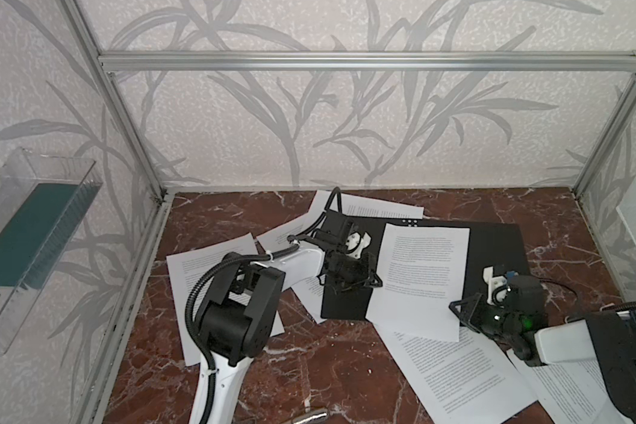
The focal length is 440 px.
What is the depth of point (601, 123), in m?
1.122
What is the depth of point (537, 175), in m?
1.264
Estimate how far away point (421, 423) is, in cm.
84.9
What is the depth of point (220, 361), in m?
0.611
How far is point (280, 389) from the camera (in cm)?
88.5
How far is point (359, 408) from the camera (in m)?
0.866
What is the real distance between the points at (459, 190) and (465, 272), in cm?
31.2
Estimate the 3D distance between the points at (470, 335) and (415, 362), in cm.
13.9
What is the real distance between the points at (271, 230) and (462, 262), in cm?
49.0
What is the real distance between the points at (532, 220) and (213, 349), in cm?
90.2
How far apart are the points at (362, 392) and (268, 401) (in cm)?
18.7
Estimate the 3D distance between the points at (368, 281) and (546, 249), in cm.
49.2
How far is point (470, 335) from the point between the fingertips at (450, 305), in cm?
7.6
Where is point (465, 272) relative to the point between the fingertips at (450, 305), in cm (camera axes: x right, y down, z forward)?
4.3, -7.0, 3.5
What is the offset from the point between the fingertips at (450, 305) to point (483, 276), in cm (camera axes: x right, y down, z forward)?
6.3, -7.0, -3.7
